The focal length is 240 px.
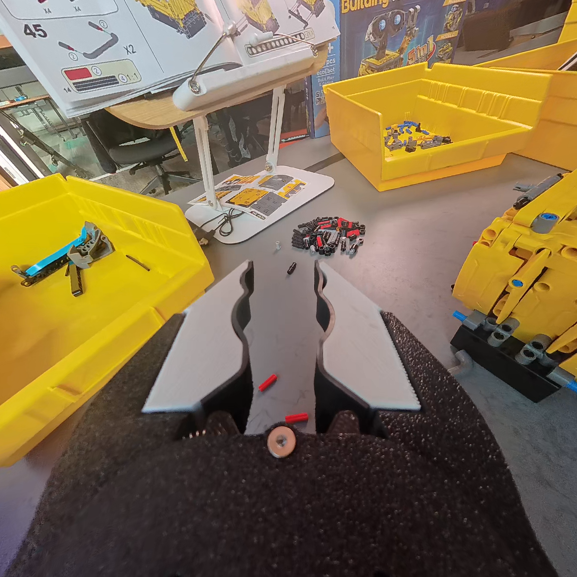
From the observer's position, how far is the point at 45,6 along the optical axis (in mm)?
168

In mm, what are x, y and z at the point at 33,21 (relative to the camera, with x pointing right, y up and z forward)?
(-174, 183, 166)

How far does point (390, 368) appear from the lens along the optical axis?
7.3 cm

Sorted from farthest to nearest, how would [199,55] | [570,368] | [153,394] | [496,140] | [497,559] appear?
[496,140], [199,55], [570,368], [153,394], [497,559]

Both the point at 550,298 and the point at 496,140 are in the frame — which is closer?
the point at 550,298

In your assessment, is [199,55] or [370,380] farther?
[199,55]

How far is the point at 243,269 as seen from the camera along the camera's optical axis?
0.124m

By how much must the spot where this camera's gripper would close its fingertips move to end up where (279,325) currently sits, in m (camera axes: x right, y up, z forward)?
(-0.009, -0.049, 0.077)

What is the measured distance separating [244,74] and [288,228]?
169 millimetres

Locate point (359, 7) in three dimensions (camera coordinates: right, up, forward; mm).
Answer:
(130, 512, 442)

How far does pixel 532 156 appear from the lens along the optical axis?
359mm

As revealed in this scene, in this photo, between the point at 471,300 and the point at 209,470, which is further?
the point at 471,300

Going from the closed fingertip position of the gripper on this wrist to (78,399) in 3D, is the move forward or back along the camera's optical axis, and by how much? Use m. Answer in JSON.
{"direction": "forward", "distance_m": 0.021}

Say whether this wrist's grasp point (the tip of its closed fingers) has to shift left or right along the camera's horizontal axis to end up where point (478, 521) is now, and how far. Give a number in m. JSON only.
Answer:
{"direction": "right", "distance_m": 0.033}

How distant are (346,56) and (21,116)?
4.751m

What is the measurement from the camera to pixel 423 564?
3.8 centimetres

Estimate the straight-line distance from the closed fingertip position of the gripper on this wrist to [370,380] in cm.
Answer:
9.6

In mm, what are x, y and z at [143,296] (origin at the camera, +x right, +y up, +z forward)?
(-169, -9, 282)

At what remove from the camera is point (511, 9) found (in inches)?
27.81

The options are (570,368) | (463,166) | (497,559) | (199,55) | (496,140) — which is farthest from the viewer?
(463,166)

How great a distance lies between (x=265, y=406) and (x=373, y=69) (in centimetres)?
66.8

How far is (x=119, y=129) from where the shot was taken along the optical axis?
1865 millimetres

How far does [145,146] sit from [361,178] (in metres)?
2.077

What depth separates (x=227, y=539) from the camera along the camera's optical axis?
4.0 cm

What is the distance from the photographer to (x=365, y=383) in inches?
2.70

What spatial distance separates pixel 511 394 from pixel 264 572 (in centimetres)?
19.9

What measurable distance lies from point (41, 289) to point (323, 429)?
1.259 ft
